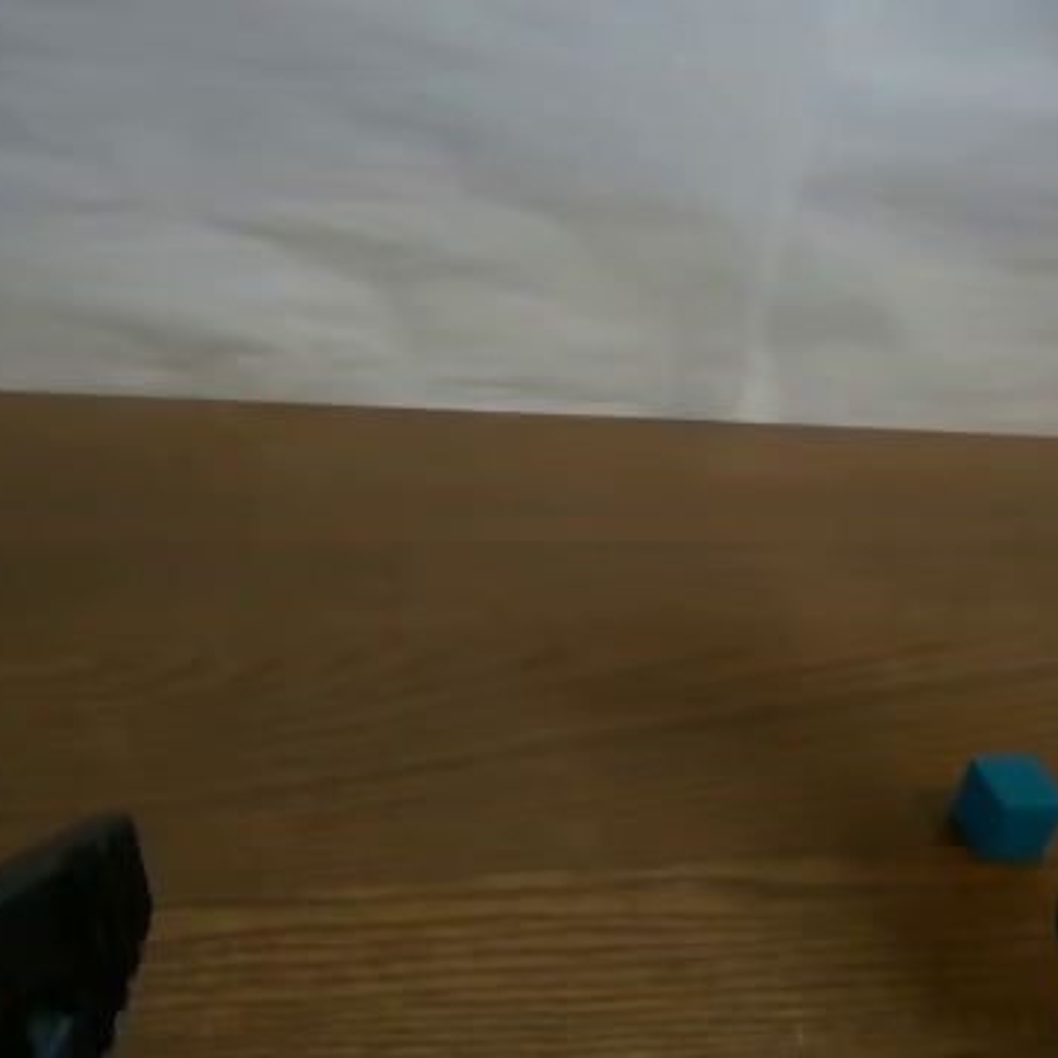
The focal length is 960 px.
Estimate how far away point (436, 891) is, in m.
0.306
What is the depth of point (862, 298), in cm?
65.3
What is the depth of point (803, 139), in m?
0.590
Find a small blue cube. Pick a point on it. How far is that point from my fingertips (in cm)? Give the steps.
Where the fingertips would meet: pixel (595, 883), depth ≈ 9.6 cm
Small blue cube: pixel (1009, 803), depth ≈ 33.7 cm
Forward = object depth - fingertip depth = 33.7 - 9.6 = 24.1 cm
Right of the fingertips ≈ 14.8 cm
Down from the fingertips ≈ 6.1 cm
Distance = sqrt(forward^2 + right^2 + down^2) = sqrt(24.1^2 + 14.8^2 + 6.1^2) = 28.9 cm
